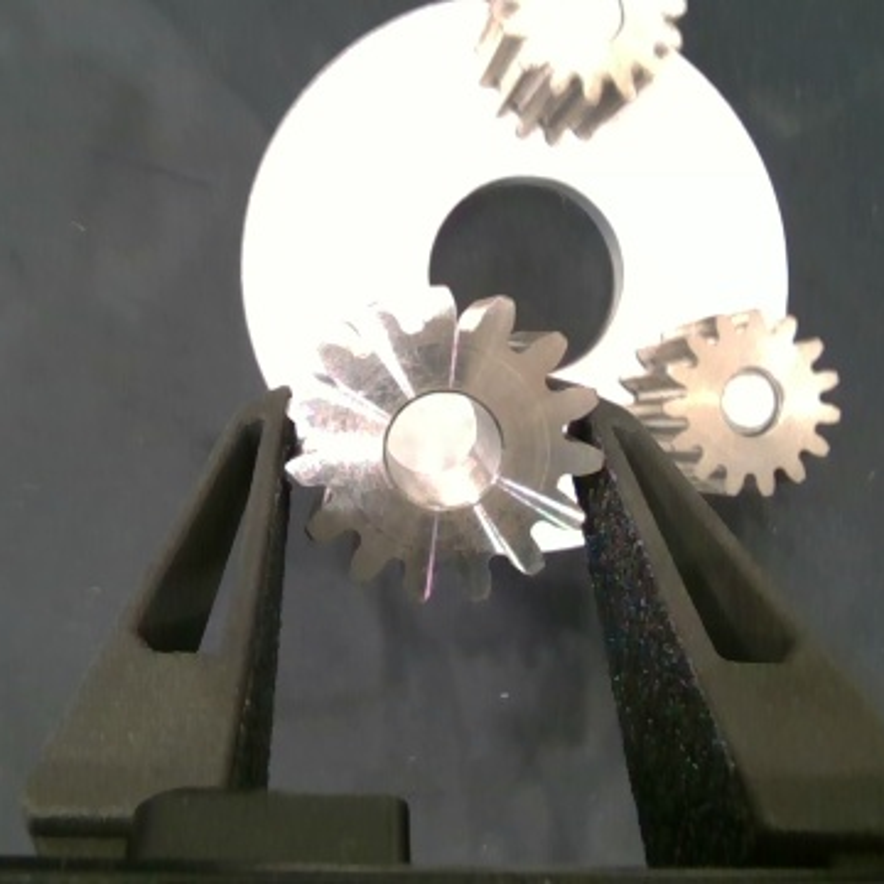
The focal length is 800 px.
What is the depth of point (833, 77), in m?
0.213
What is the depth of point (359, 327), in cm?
10.6
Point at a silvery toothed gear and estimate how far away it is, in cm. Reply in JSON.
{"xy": [430, 416], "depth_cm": 10.8}
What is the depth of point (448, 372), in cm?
10.6
